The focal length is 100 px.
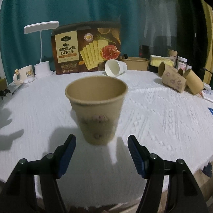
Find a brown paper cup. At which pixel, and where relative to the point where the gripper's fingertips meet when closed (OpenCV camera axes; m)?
(97, 109), offset (-0.003, -0.037, -0.034)

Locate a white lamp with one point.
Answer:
(42, 65)

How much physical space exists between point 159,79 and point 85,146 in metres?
0.406

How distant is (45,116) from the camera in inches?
7.66

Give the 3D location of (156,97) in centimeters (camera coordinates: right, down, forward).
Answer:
(13.9, -2.6, 25.6)

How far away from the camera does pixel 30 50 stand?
0.432 metres

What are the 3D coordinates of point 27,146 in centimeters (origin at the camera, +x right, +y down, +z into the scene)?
(-14.0, 7.0, 12.6)

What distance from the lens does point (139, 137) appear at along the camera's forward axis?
0.153m

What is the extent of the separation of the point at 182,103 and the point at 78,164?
29.8 centimetres

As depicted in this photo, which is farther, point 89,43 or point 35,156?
point 89,43

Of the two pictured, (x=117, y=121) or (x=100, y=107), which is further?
(x=117, y=121)

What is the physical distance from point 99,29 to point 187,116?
0.460m

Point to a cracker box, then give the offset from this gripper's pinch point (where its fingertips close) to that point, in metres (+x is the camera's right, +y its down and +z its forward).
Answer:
(86, 49), offset (-0.081, -0.304, 0.274)

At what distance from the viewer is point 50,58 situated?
0.507 meters

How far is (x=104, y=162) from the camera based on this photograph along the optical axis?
0.120m

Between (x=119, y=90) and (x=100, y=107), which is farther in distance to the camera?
(x=119, y=90)

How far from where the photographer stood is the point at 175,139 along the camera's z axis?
0.141 meters

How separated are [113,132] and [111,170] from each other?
0.174ft

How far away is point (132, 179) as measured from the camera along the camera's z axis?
0.099 meters

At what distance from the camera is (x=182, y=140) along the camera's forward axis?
137 millimetres

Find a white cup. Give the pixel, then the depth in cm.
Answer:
[114, 68], 37.7 cm

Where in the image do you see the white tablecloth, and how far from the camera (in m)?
[157, 114], 0.198 m
